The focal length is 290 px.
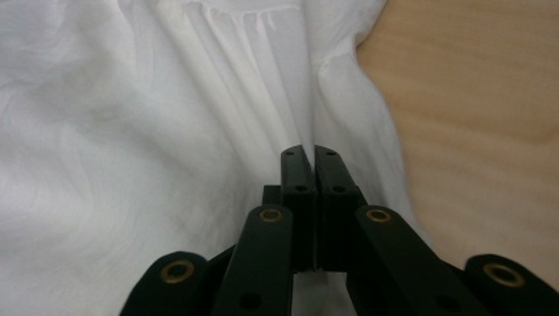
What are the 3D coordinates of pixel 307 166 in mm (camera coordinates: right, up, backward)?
(10, -3, -95)

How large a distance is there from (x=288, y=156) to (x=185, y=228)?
5.7 cm

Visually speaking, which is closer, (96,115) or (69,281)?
(69,281)

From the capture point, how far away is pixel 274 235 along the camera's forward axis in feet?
0.214

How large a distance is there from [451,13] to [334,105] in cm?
9.0

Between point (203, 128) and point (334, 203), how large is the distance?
9.3 centimetres

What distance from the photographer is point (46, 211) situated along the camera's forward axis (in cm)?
14.4

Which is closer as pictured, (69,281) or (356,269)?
(356,269)

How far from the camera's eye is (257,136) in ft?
0.455

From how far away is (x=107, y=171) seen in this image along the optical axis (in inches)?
5.79

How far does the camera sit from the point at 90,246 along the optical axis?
130 mm

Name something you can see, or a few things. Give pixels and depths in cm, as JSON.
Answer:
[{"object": "dress", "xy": [131, 132], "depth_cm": 16.0}]

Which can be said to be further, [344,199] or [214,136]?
[214,136]

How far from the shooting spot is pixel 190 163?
13.9 cm

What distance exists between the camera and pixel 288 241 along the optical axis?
0.209 ft

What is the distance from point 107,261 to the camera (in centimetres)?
12.4

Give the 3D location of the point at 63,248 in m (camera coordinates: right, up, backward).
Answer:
(-0.100, -0.042, -0.132)

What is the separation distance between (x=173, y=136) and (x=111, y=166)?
1.40 inches
